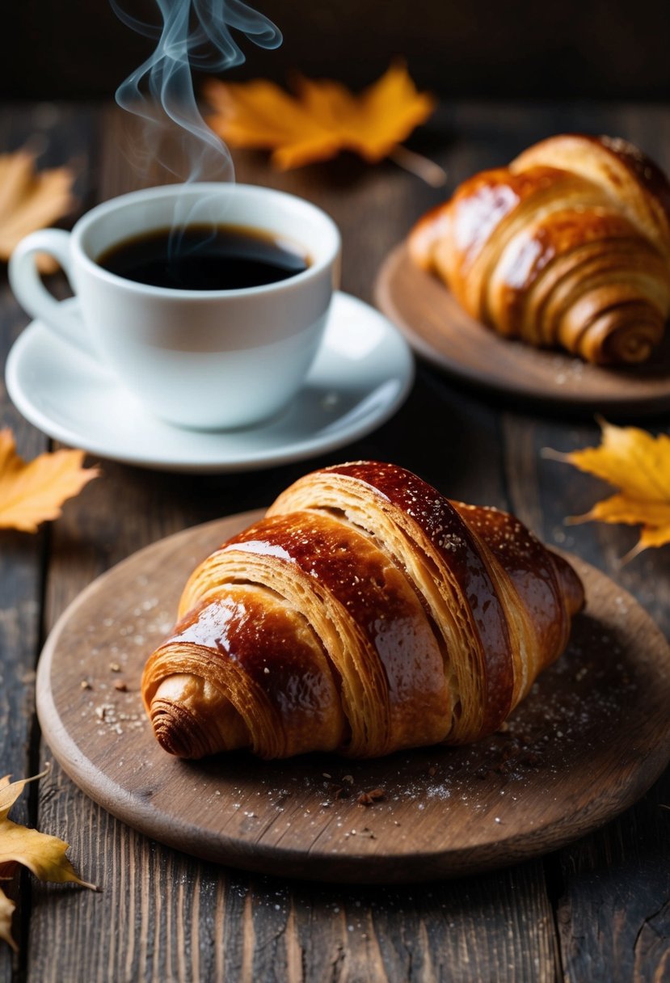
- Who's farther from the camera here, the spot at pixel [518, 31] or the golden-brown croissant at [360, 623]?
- the spot at pixel [518, 31]
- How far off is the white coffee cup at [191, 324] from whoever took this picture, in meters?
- 0.691 m
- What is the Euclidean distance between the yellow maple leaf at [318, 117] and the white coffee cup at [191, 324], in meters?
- 0.285 m
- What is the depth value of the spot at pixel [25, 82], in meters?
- 1.063 m
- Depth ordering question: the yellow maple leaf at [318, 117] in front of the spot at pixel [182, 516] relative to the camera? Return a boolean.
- false
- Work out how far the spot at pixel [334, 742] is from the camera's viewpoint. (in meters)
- 0.570 m
